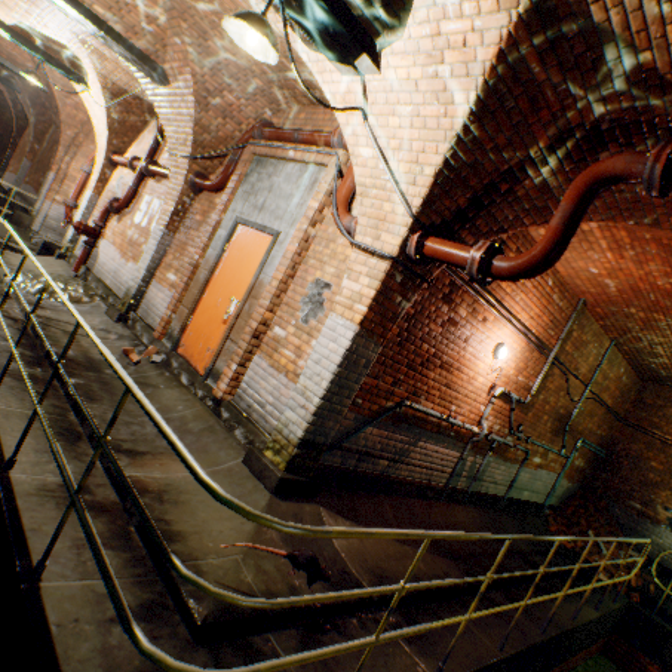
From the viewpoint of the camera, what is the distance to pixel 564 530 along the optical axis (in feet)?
33.2

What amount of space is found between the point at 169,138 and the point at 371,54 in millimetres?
5778

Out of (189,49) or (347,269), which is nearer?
(347,269)

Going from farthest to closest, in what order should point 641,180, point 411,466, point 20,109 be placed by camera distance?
point 20,109, point 411,466, point 641,180

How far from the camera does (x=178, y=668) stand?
2022 mm

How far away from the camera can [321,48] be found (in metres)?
4.41

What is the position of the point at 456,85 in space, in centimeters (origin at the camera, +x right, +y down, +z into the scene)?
(94, -191, 370)

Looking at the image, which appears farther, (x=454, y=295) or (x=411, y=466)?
(x=411, y=466)

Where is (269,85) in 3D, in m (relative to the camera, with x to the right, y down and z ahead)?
(-0.91, -3.53, 7.07)

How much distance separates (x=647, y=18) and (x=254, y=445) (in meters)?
4.90

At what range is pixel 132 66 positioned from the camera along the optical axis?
317 inches

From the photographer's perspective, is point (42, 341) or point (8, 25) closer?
point (42, 341)

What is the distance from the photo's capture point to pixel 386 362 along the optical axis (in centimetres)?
543

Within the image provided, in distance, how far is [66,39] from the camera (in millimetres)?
10231

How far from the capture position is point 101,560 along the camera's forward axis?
2469 mm

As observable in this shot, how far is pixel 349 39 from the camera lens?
404cm

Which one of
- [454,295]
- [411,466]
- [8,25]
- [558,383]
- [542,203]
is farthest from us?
[8,25]

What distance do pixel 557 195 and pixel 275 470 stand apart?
3857mm

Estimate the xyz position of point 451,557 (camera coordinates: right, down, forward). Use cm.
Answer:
(154, 292, 598)

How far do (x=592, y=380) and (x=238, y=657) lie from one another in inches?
343

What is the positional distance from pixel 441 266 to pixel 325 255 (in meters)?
1.47

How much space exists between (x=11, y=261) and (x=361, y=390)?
9.39m

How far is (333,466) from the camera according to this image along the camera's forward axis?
17.7 ft
